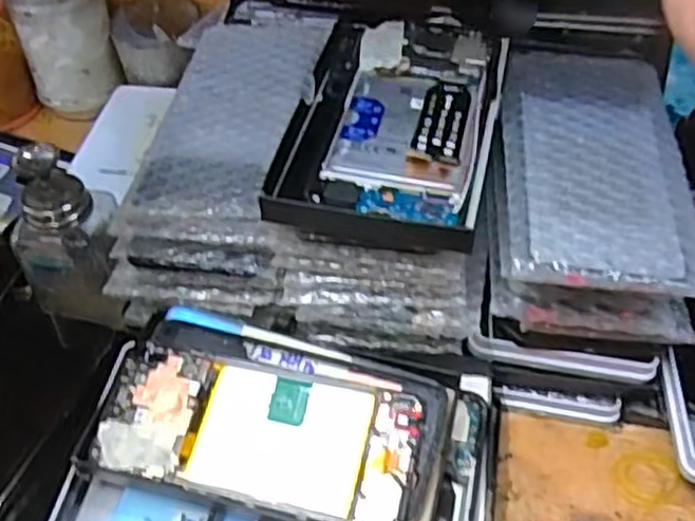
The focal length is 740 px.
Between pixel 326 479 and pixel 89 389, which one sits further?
pixel 89 389

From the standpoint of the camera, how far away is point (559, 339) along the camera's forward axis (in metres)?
0.38

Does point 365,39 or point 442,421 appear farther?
point 365,39

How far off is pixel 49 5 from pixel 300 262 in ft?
1.06

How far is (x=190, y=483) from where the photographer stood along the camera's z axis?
337 mm

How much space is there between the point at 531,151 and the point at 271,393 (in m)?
0.18

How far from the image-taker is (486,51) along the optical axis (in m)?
0.41

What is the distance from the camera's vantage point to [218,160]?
0.39 meters

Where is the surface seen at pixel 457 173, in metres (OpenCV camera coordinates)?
(0.052, -0.041, 0.355)

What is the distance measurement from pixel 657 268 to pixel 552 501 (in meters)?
0.13

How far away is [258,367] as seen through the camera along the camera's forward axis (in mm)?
369

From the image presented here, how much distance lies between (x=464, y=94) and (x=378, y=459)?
19.0 centimetres

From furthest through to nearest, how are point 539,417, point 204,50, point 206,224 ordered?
point 204,50, point 539,417, point 206,224

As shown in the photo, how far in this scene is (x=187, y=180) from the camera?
1.252 feet

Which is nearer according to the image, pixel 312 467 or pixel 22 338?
pixel 312 467

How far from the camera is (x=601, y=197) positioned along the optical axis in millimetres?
367

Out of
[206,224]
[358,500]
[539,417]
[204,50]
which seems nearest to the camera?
[358,500]

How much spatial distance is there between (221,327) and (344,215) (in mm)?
98

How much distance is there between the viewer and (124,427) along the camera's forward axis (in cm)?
35.4

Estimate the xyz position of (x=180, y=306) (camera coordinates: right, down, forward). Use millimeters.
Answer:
(-93, 26, 405)

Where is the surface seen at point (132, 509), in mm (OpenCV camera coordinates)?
(-105, 122, 352)

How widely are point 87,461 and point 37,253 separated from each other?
13.7cm

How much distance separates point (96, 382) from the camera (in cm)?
39.7
